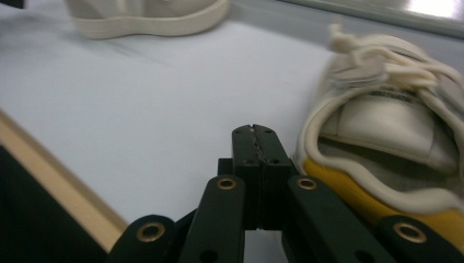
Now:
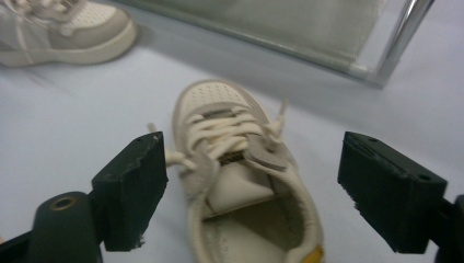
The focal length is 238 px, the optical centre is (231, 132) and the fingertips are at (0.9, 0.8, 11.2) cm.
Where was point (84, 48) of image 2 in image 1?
[179, 16]
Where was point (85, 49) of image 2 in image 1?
[180, 17]
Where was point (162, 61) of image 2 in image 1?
[260, 34]
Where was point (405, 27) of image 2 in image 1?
out of view
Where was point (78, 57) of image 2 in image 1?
[168, 27]
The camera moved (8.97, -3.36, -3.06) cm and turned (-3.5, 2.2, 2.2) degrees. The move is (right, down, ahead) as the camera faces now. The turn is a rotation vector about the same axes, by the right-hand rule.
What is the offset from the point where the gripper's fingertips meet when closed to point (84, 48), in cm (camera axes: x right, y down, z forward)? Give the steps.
Same point in image 1: (179, 16)
Lens distortion: small
Without the rotation = (179, 16) rotated by (3.5, -2.2, -2.2) degrees = (163, -1)
Shift in x = 163 - 84 = 79 px
Pixels from centre = 163 - 231 = -68 px
Depth = (focal length * move right - pixels from centre * move ahead) / shift = (238 * 8.97 - (-68) * (-3.06)) / 79 = (2134.86 - 208.08) / 79 = 1926.78 / 79 = 24.4 cm
Right of the camera = (x - centre x) * depth / focal length = (84 - 231) * 24.4 / 238 = -15.1 cm
Down from the camera = (y - centre y) * depth / focal length = (48 - 132) * 24.4 / 238 = -8.6 cm
Offset = (right, down, depth) - fingertips = (-15.1, -8.6, 24.4) - (0.9, 0.8, 11.2) = (-16.0, -9.4, 13.2) cm
Between the fingers? no
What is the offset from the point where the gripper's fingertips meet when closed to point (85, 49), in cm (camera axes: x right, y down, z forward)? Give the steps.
Same point in image 1: (180, 17)
Lens distortion: small
Without the rotation = (180, 17) rotated by (3.5, -2.2, -2.2) degrees = (164, 0)
Shift in x = 164 - 85 = 79 px
Pixels from centre = 164 - 231 = -67 px
Depth = (focal length * move right - pixels from centre * move ahead) / shift = (238 * 8.97 - (-67) * (-3.06)) / 79 = (2134.86 - 205.02) / 79 = 1929.84 / 79 = 24.4 cm
Right of the camera = (x - centre x) * depth / focal length = (85 - 231) * 24.4 / 238 = -15.0 cm
Down from the camera = (y - centre y) * depth / focal length = (49 - 132) * 24.4 / 238 = -8.5 cm
Offset = (right, down, depth) - fingertips = (-15.0, -8.5, 24.4) - (0.9, 0.8, 11.2) = (-15.9, -9.3, 13.2) cm
Between the fingers? no
